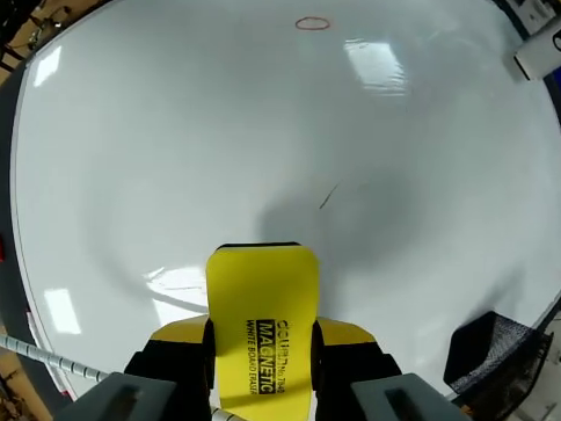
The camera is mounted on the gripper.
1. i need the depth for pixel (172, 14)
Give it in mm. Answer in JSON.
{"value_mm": 174}
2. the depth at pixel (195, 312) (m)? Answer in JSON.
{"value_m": 0.167}
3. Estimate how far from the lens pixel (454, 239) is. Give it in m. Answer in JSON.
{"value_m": 0.178}
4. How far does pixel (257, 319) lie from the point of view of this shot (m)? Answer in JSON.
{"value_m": 0.091}
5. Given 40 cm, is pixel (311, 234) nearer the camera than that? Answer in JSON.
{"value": true}
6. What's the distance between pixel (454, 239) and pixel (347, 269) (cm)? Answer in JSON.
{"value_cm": 10.9}
